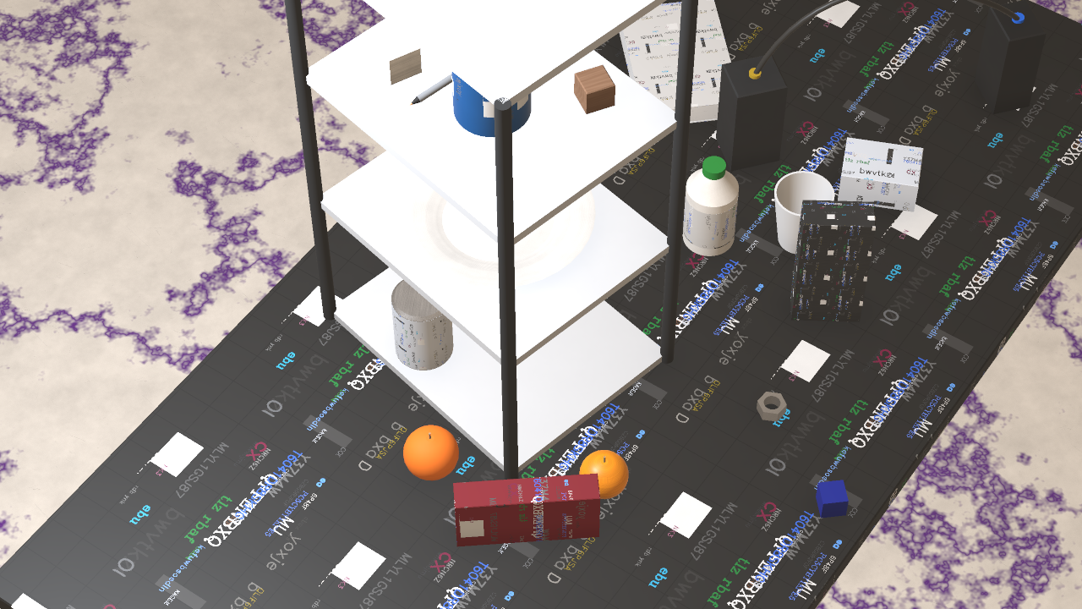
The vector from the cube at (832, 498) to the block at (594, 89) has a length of 0.60 m.
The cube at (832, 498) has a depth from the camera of 2.84 m.
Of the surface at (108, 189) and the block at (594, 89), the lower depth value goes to the block at (594, 89).
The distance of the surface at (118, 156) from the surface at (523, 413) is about 1.52 m.
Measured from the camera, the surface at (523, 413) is 2.95 m away.
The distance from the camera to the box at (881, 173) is 3.13 m.
